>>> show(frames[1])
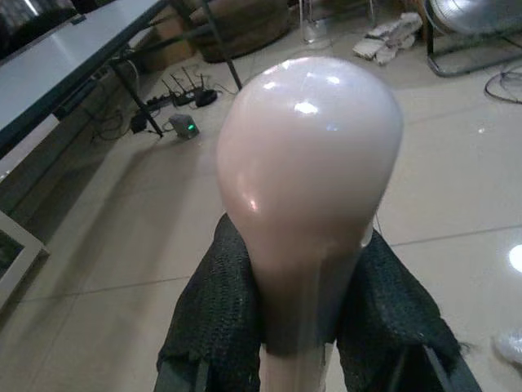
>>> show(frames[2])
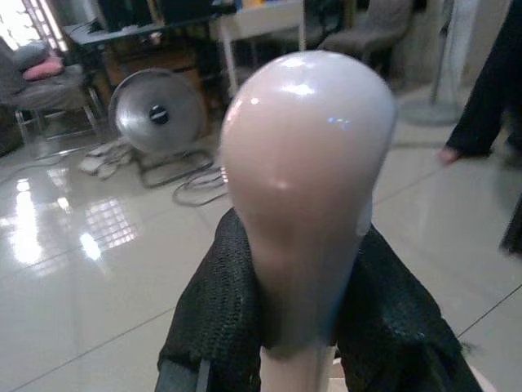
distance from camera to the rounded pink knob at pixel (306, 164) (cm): 6.3
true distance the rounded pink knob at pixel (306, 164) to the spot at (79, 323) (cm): 108.7
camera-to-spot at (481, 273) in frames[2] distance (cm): 89.7
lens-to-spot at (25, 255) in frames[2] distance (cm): 119.7
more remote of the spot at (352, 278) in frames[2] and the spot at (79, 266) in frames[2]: spot at (79, 266) in frames[2]
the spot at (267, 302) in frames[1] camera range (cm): 6.6
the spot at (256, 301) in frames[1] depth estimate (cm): 6.2
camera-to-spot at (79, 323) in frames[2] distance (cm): 93.5
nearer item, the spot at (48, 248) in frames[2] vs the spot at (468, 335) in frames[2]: spot at (468, 335) in frames[2]
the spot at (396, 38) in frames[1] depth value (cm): 140.9
